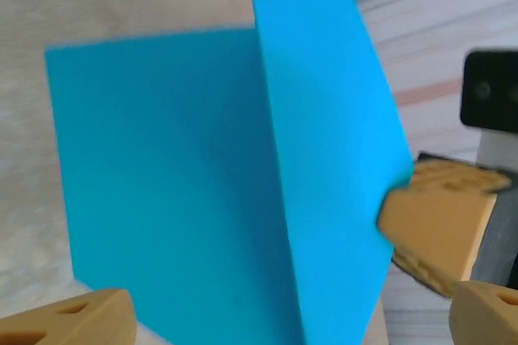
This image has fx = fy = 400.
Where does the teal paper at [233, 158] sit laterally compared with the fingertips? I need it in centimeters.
I'd say 2.1 centimeters to the left.
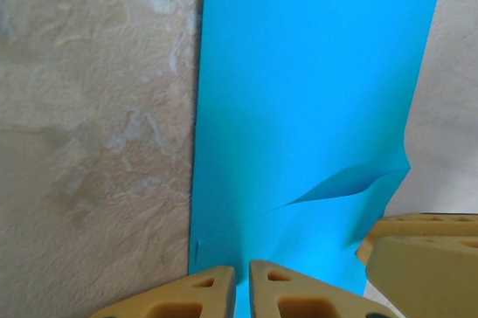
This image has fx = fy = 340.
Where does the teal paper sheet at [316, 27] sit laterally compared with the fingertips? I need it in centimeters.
I'd say 2.0 centimeters to the right.
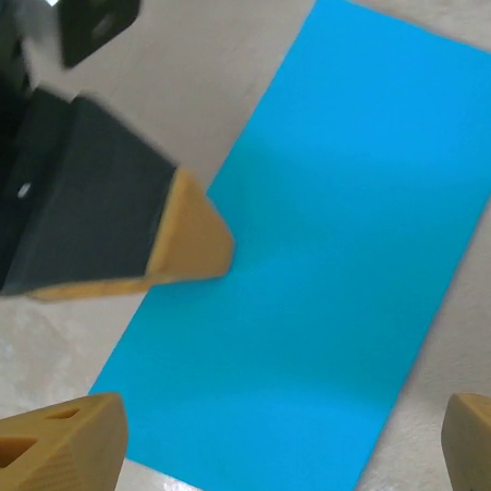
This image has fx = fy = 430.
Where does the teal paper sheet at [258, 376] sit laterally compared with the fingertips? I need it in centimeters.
I'd say 1.1 centimeters to the left.
